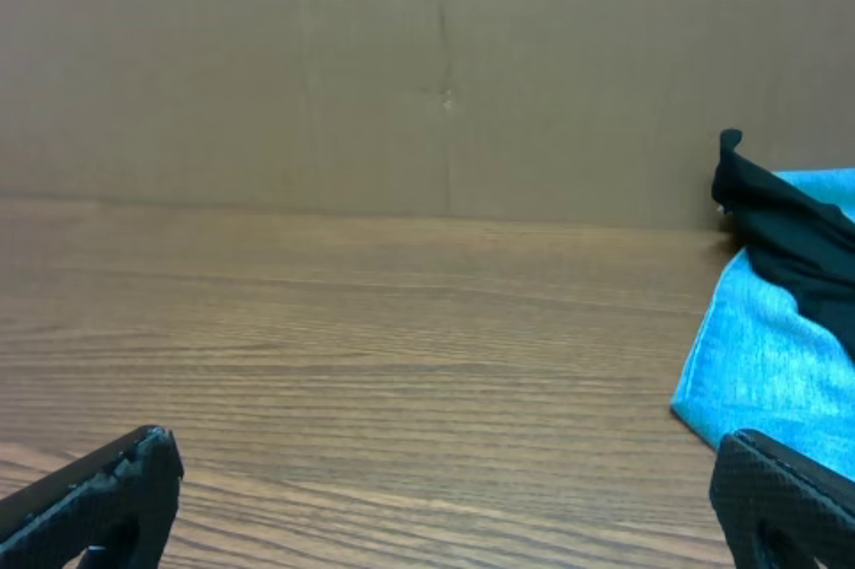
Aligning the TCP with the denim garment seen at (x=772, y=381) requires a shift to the right.
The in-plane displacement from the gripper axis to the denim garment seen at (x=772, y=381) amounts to 8 in to the right and 6 in down.
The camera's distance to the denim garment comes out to 15 in.
